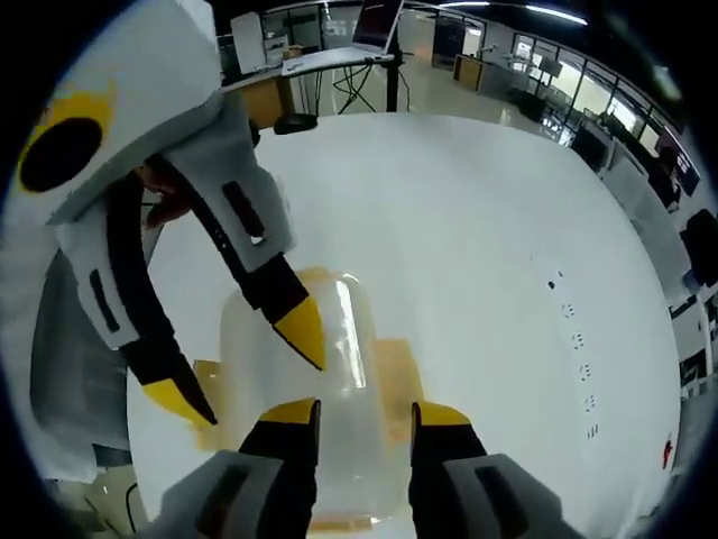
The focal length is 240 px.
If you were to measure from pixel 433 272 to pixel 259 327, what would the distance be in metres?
0.19

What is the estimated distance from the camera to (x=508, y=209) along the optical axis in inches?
11.56

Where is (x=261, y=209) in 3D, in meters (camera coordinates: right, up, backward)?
(-0.036, 0.029, -0.077)

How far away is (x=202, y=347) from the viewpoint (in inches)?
8.32

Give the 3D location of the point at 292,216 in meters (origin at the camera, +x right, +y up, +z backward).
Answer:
(-0.089, 0.094, -0.289)

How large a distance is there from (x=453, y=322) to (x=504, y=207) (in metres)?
0.21

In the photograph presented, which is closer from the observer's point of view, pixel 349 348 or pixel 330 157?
pixel 349 348

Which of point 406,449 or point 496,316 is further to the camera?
point 496,316

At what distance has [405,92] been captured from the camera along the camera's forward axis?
2219 millimetres

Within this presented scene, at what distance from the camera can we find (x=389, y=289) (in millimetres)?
238

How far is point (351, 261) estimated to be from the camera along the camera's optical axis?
0.25 m

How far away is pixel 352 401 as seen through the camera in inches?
7.43

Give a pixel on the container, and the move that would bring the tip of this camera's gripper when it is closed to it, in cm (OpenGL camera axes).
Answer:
(342,338), offset (-2.8, 0.8, -8.8)

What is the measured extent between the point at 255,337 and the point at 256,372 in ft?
0.12

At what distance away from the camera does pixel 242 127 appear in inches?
2.45

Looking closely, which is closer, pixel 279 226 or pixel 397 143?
pixel 279 226

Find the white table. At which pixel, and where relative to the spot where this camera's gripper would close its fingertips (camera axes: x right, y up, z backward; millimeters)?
[505,258], offset (168, 91, -124)

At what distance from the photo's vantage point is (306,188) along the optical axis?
12.43 inches

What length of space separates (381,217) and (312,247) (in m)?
0.09
